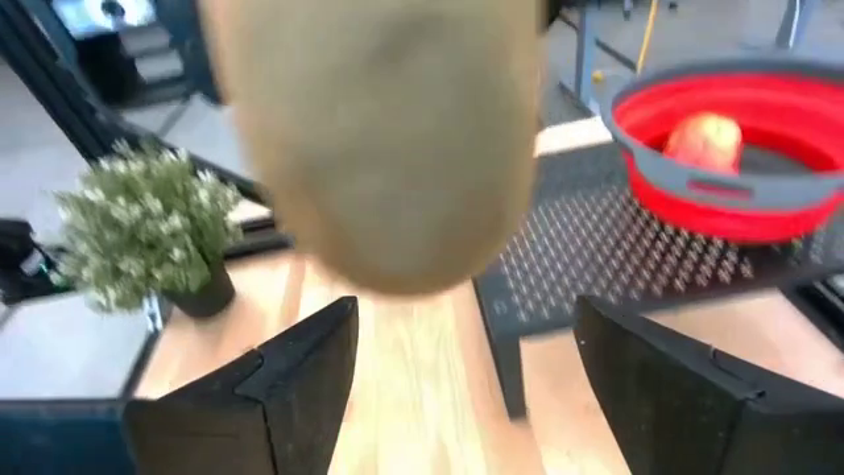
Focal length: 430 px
To reach the fruit @ x=704, y=140, the hand has to go right.
In the pointing direction, the distance still to close between the jaws and the red bowl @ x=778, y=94 is 29 cm.
I need to move sideways to line up with the red bowl, and the move is 29 cm to the right.
In the gripper's forward direction, the gap from the tips to the fruit @ x=704, y=140 measures 25 cm.
In the wrist camera frame, the gripper points at the fruit @ x=704, y=140 by going up.
The up/down offset of the red bowl from the tool axis, in the gripper's own frame, is 5 cm up.
